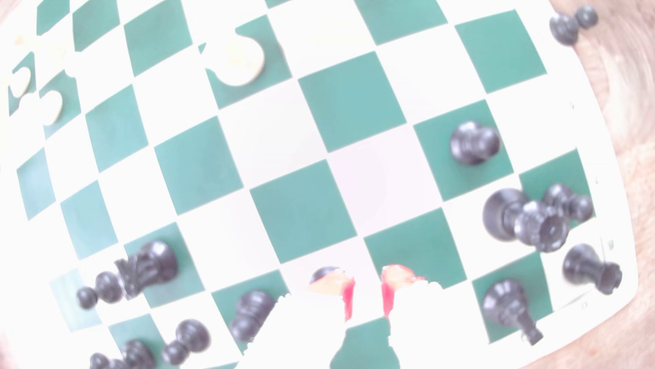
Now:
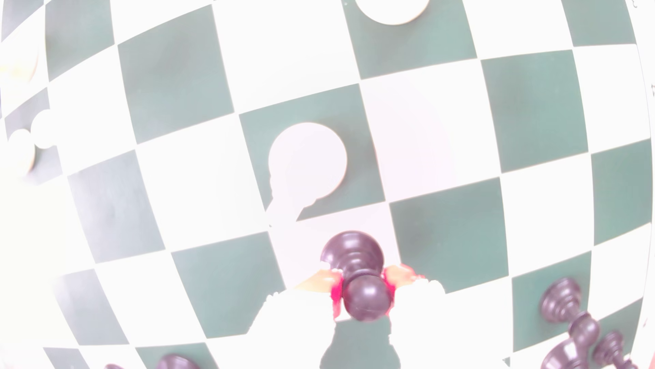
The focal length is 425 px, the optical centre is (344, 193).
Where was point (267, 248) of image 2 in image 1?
[215, 126]
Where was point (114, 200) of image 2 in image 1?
[116, 119]
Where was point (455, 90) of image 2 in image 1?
[327, 2]
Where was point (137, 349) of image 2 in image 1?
[124, 246]
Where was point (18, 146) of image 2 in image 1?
[49, 101]
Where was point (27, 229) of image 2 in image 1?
[49, 166]
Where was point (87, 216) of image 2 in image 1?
[96, 138]
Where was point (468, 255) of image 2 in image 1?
[361, 108]
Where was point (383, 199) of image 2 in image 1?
[288, 76]
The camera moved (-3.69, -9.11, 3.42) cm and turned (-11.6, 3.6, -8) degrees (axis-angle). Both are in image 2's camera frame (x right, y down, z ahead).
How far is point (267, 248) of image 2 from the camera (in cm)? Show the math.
Match in image 1: (215, 126)
Lens distortion: small
Without the rotation = (215, 126) rotated by (11.6, -3.6, 8) degrees = (194, 10)
Parallax in y = 10 - 248 = -238 px
Pixels from centre = 10 - 193 = -183 px
Depth = (focal length × move down - pixels from centre × move ahead) / parallax = (425 × (-9.11) - (-183) × 3.42) / (-238) = (-3871.75 - (-625.86)) / (-238) = -3245.89 / (-238) = 13.6 cm
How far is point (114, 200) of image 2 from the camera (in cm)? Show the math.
Match in image 1: (116, 119)
Lens distortion: too large to triangulate
Depth ≈ 12.8 cm
